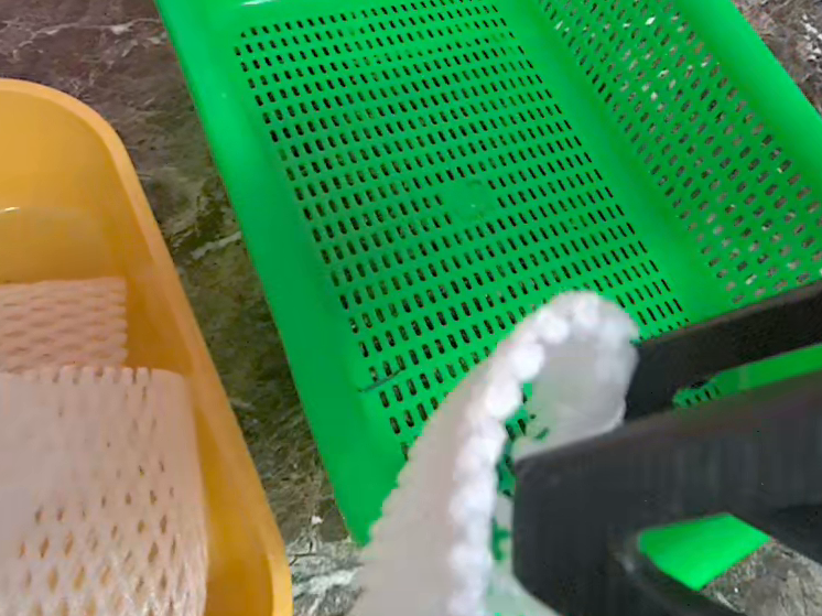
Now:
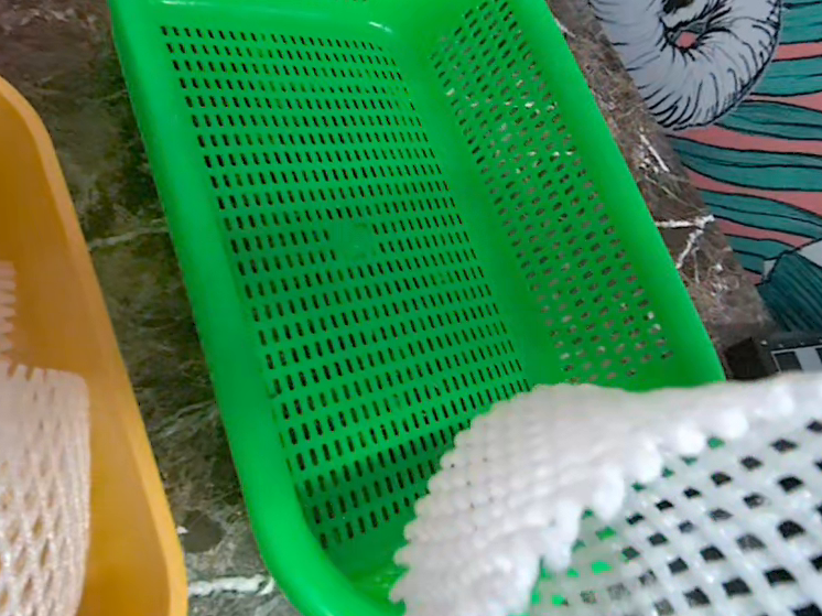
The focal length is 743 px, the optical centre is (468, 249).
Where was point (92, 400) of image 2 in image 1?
[190, 396]
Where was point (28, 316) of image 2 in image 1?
[139, 325]
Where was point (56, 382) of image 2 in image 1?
[148, 382]
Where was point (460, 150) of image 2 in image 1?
[579, 84]
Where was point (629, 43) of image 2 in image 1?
out of view
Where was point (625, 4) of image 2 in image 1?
out of view
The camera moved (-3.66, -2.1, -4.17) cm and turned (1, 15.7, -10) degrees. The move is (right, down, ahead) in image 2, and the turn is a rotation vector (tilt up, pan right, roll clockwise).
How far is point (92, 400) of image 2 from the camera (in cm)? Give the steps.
Match in image 1: (190, 396)
Lens distortion: small, but non-square pixels can throw off triangulation
Depth by eye ≈ 25.9 cm
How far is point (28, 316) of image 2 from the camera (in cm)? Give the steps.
Match in image 1: (139, 325)
Lens distortion: small
Without the rotation = (139, 325) rotated by (-1, -15.7, 10) degrees = (-158, 264)
Disparity in x = -158 - 28 = -186 px
Pixels from centre = -158 - 468 = -626 px
Depth = (focal length × move right - pixels from centre × move ahead) / disparity = (743 × (-3.66) - (-626) × (-4.17)) / (-186) = (-2719.38 - 2610.42) / (-186) = -5329.8 / (-186) = 28.7 cm
